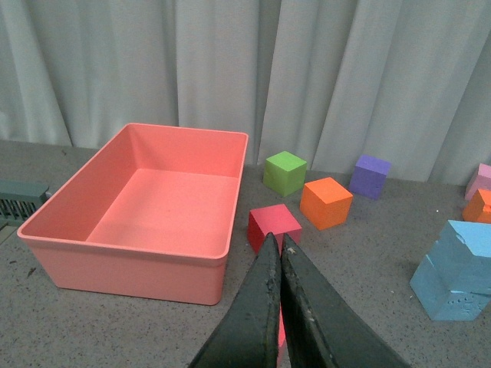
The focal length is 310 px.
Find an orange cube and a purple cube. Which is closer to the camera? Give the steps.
Orange cube: at (326, 201), depth: about 50.9 cm
Purple cube: at (370, 172), depth: about 60.8 cm
Depths: 50.9 < 60.8
Closer to the camera: orange cube
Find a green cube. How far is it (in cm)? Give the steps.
Location: (285, 169)
Edges: (275, 191), (293, 155)
Apparent span = sqrt((293 - 275)^2 + (191 - 155)^2) = 40 px
Real span: about 8.3 cm
Depth = focal length * real span / apparent span = 310 * 8.3 / 40 = 64.3 cm
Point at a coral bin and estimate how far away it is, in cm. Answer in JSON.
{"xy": [139, 225], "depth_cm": 51.8}
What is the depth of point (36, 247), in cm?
35.4
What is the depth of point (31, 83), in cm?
66.7
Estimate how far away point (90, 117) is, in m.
0.722
